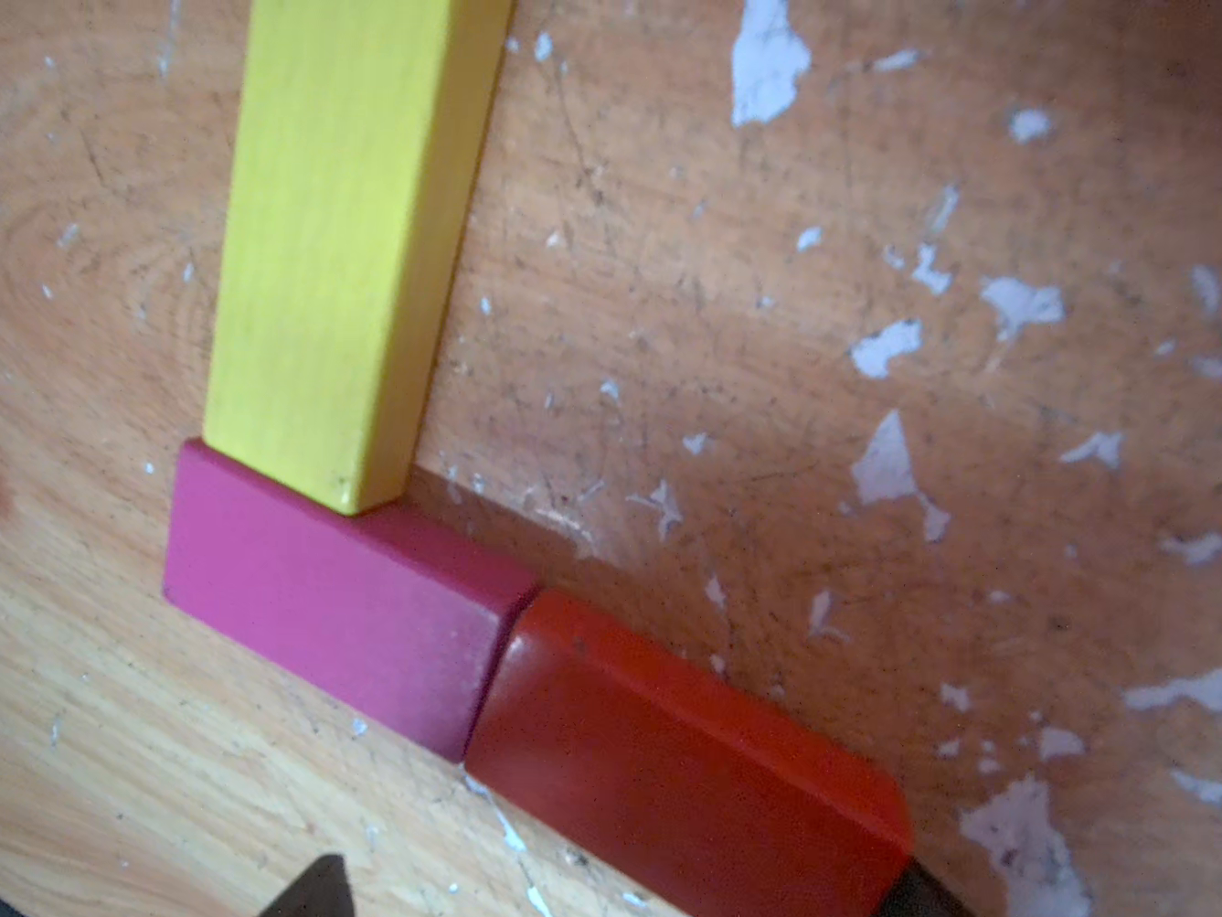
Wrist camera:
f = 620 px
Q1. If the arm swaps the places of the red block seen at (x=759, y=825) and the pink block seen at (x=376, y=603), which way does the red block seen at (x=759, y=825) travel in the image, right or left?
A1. left

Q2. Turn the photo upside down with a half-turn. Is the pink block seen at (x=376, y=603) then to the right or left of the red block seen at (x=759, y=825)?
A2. right

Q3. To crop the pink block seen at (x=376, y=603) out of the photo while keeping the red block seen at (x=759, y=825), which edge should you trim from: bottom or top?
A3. top

